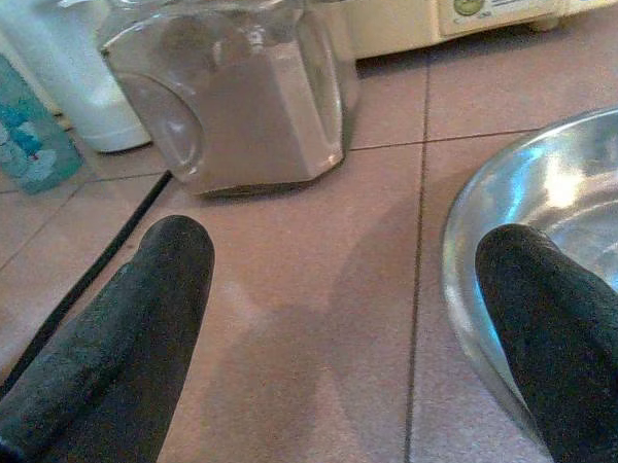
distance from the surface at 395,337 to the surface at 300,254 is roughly 2.8 inches
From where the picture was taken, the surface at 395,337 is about 6.3 inches away.
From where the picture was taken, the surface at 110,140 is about 14.3 inches away.
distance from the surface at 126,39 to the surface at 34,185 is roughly 8.8 inches
